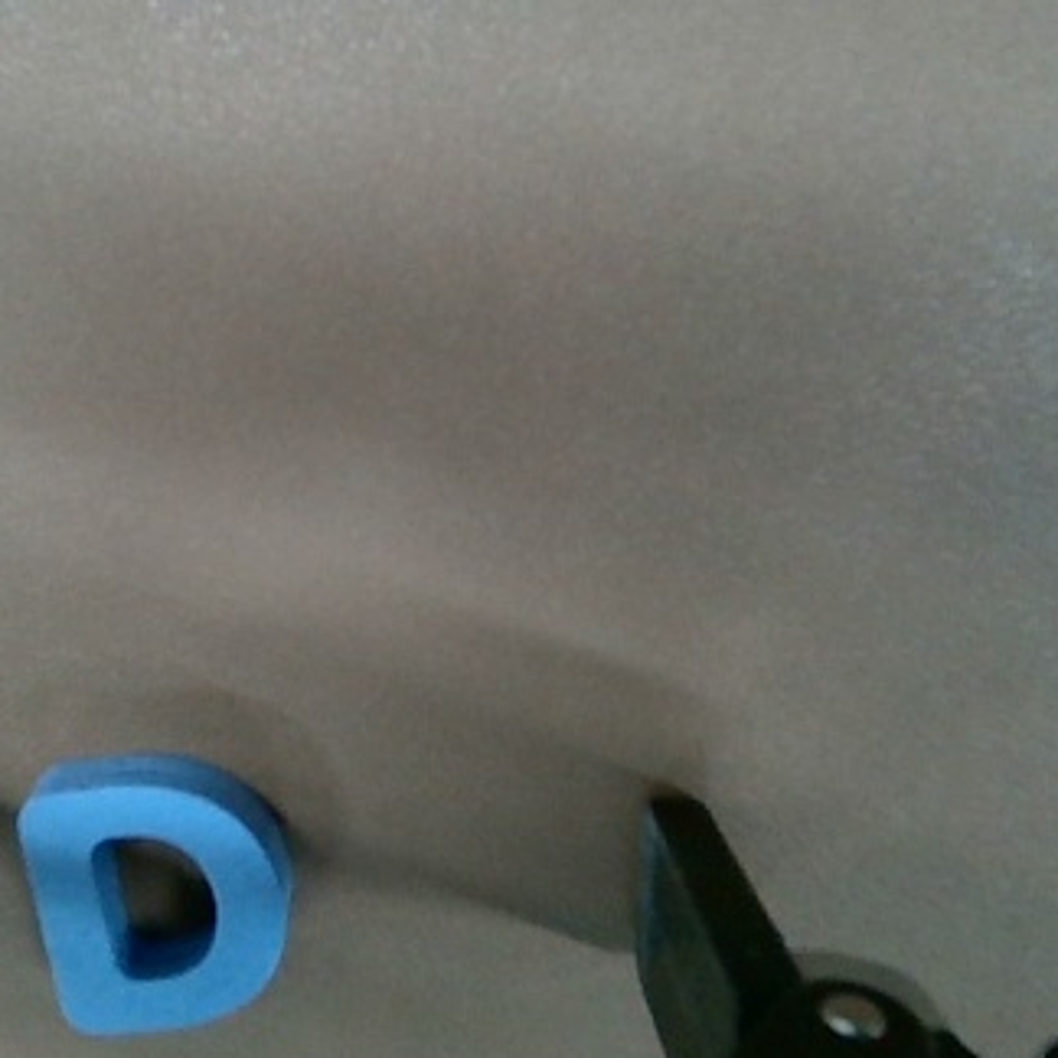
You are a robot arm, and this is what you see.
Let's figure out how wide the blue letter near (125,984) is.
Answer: ~29 mm
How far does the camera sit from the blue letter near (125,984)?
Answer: ~144 mm
